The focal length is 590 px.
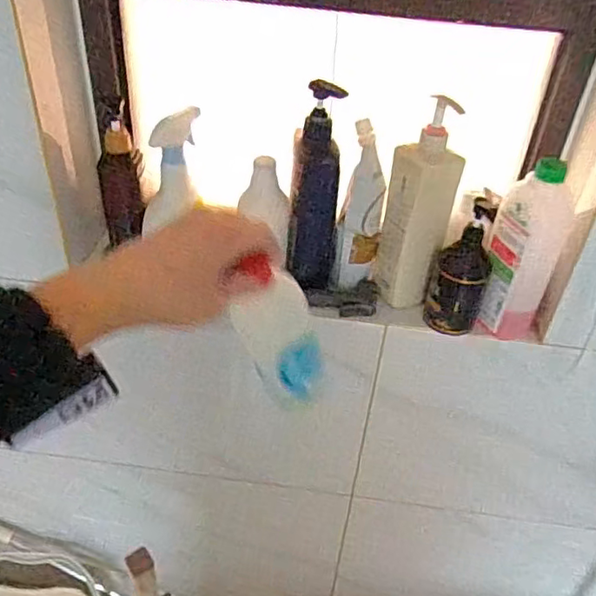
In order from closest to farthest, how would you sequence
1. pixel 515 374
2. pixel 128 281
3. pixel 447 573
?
pixel 128 281 < pixel 515 374 < pixel 447 573

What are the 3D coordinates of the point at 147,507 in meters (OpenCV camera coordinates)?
(-0.332, 0.463, 1.300)

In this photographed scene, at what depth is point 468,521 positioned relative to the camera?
125.5 cm

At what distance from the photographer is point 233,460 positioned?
1312mm

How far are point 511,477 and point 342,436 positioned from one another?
351 mm

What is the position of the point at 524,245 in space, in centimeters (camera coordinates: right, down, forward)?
(27.0, -6.3, 70.3)

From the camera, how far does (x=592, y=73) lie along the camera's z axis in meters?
0.72

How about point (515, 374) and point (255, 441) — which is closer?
point (515, 374)

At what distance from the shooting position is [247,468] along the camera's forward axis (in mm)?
1313

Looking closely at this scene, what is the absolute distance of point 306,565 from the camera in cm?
130.1

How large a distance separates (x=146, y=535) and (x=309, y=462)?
391 mm

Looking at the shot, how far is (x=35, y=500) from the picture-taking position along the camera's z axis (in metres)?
1.23

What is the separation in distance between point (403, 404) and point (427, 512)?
0.25 metres

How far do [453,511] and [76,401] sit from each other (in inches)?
42.81

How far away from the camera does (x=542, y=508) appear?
1.17 meters

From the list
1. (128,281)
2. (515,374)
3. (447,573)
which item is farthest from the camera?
(447,573)

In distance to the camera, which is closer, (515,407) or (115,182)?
(115,182)

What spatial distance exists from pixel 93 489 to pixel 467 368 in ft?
2.73

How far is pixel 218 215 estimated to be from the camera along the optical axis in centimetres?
39.5

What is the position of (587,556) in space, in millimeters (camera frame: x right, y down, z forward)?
(555, 495, 1128)

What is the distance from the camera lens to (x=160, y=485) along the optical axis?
4.290ft

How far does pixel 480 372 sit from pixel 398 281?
1.526 feet

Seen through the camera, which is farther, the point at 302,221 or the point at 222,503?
the point at 222,503
